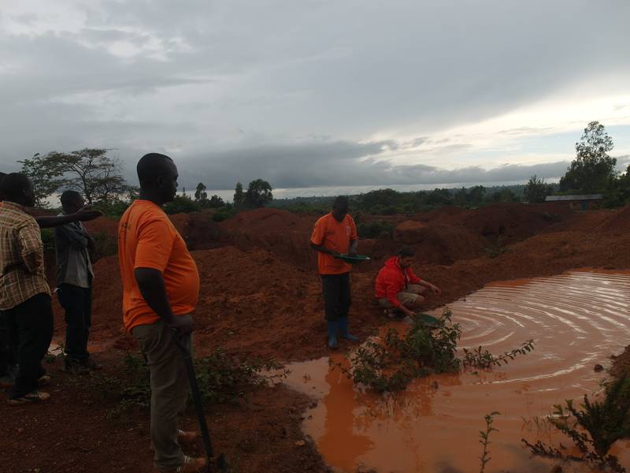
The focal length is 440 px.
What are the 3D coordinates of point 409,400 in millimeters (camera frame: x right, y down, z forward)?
(846, 1464, 3920)

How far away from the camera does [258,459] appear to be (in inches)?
116

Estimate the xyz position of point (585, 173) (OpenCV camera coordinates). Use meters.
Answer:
(26.65, -6.17, 43.31)

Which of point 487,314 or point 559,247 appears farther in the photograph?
point 559,247

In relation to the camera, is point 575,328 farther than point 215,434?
Yes

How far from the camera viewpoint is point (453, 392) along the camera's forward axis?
406 centimetres

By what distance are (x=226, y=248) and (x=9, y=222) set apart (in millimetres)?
7393

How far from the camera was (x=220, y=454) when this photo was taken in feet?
9.14

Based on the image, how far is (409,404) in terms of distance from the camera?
3838 mm

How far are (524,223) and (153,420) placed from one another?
916 inches

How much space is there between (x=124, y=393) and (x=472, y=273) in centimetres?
832

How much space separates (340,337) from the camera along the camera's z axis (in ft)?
19.1

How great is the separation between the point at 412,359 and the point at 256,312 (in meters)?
3.19

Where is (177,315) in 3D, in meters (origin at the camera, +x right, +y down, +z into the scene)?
(-0.76, 0.44, 2.43)

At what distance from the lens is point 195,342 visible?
634cm

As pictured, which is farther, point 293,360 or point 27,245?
point 293,360

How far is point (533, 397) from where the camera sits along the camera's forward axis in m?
3.86

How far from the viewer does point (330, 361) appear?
14.2 feet

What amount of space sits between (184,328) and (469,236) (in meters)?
17.9

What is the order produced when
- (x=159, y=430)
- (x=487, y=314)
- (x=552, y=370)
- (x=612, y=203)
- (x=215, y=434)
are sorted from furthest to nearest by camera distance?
(x=612, y=203) → (x=487, y=314) → (x=552, y=370) → (x=215, y=434) → (x=159, y=430)

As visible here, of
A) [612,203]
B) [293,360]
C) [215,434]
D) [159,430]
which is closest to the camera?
[159,430]

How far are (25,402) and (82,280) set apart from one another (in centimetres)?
121

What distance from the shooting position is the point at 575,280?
894 cm
